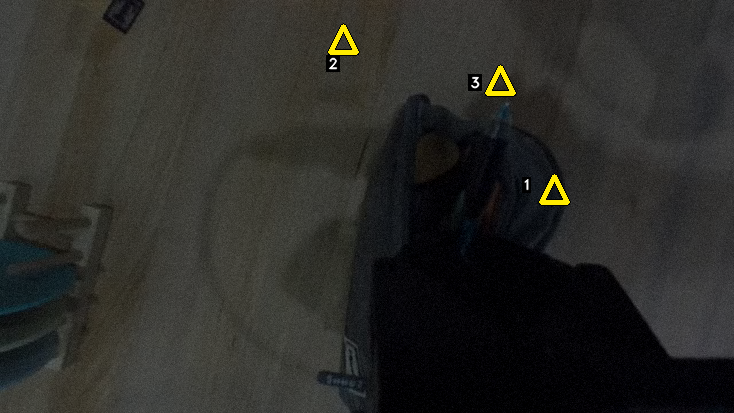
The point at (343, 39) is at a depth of 31.9 centimetres.
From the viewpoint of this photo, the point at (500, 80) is 31.7 centimetres away.
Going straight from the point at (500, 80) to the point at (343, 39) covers 12.4 centimetres.
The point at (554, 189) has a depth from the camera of 23.9 centimetres.
